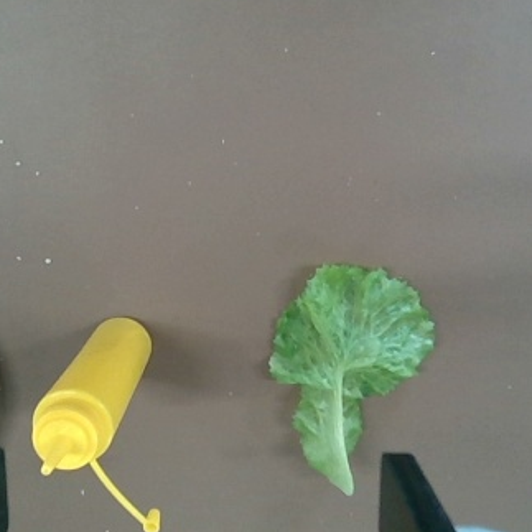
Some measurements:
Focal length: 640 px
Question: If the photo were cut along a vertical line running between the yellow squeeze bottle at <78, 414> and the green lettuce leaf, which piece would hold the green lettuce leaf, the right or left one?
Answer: right

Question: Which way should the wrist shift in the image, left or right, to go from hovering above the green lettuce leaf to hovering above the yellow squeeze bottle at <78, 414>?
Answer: left

